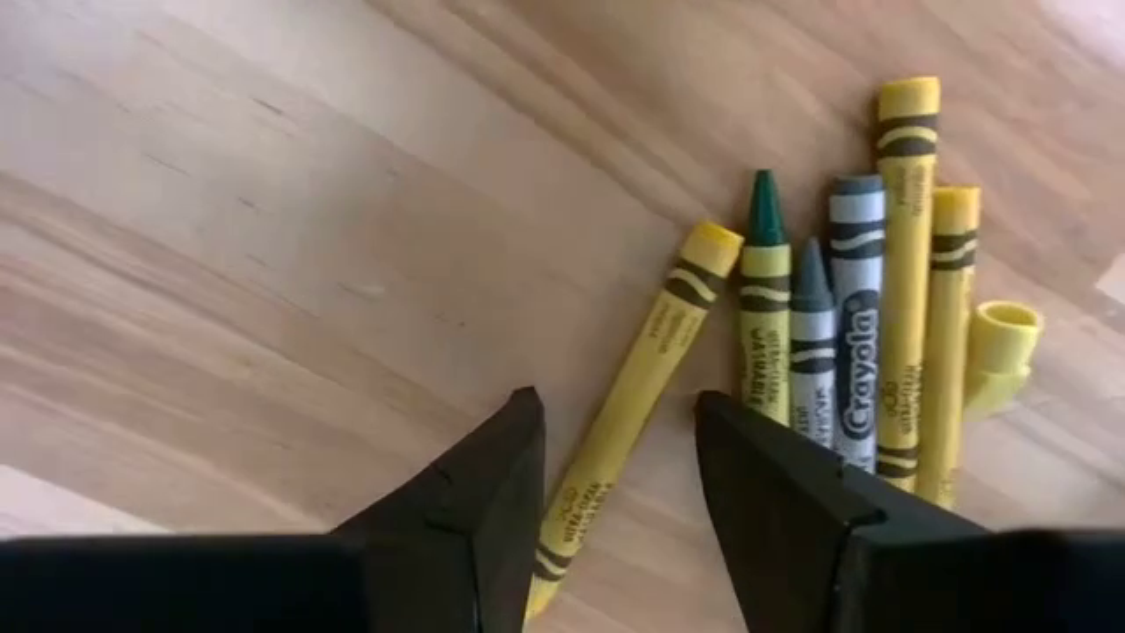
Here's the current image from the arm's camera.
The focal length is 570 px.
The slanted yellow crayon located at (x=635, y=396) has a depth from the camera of 10.7 cm.
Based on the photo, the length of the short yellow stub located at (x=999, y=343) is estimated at 2.2 cm.
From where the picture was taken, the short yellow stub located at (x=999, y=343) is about 10.6 cm away.
